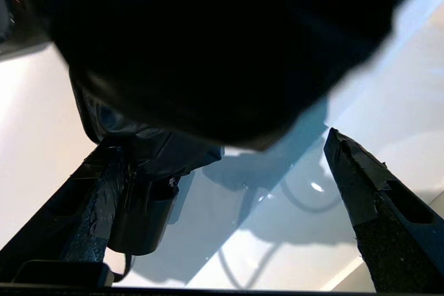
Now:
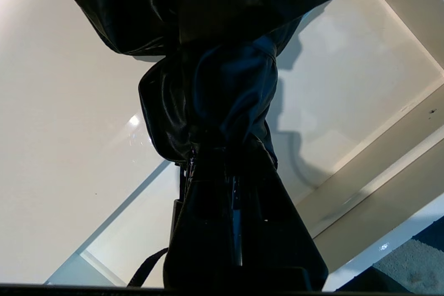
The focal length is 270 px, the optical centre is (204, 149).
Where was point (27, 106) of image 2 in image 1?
[35, 199]
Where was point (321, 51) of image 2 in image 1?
[385, 68]
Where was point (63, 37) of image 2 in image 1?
[67, 113]
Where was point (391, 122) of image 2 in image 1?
out of view
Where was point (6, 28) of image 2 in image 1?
out of view
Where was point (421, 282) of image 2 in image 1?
out of view
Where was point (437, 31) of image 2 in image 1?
out of view
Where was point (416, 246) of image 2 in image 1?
out of view
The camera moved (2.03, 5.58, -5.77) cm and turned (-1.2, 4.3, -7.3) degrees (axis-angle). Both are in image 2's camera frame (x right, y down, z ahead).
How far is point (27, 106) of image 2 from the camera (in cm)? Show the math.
Same point in image 1: (35, 199)
Lens distortion: small
Without the rotation = (35, 199) rotated by (1.2, -4.3, 7.3) degrees = (1, 171)
Parallax in y = 171 - 106 = 65 px
Pixels from centre = 171 - 149 = 22 px
Depth = (focal length * move down - pixels from centre * move ahead) / parallax = (270 * 5.58 - 22 * (-5.77)) / 65 = (1506.6 - (-126.94)) / 65 = 1633.54 / 65 = 25.1 cm
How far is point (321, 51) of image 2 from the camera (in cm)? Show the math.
Same point in image 1: (385, 68)
Lens distortion: small
Without the rotation = (385, 68) rotated by (1.2, -4.3, 7.3) degrees = (367, 87)
Parallax in x = 367 - 321 = 46 px
Pixels from centre = 367 - 204 = 163 px
Depth = (focal length * move right - pixels from centre * move ahead) / parallax = (270 * 2.03 - 163 * (-5.77)) / 46 = (548.1 - (-940.51)) / 46 = 1488.61 / 46 = 32.4 cm
